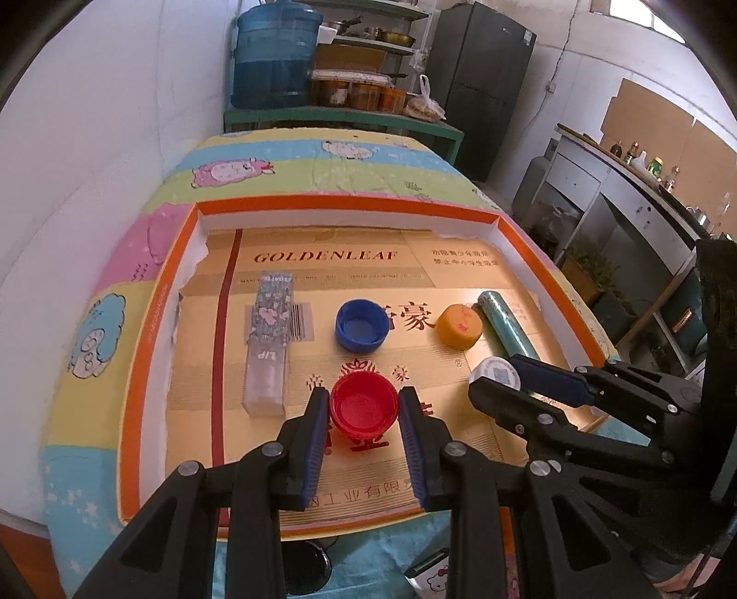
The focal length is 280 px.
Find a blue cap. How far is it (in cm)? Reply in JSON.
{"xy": [362, 321], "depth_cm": 16.4}
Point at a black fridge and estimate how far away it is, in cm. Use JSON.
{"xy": [472, 90], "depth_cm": 131.0}
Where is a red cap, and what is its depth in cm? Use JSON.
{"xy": [364, 402], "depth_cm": 12.4}
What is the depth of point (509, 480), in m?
0.066
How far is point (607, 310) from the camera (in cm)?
87.3
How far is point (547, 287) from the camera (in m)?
0.215
